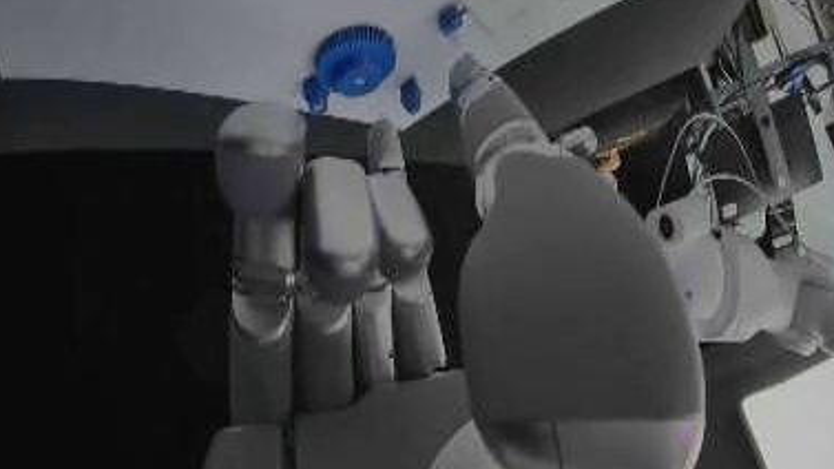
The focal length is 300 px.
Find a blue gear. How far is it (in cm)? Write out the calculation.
Pixel: (352, 60)
Edge pixels: (355, 27), (355, 96)
Size in the image = 96 - 27 = 69 px
Physical size: about 4.6 cm
Depth = focal length * physical size / size in the image = 300 * 4.6 / 69 = 20.0 cm
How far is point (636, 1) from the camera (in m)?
0.246
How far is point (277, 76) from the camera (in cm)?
19.9
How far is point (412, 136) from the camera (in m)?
0.436
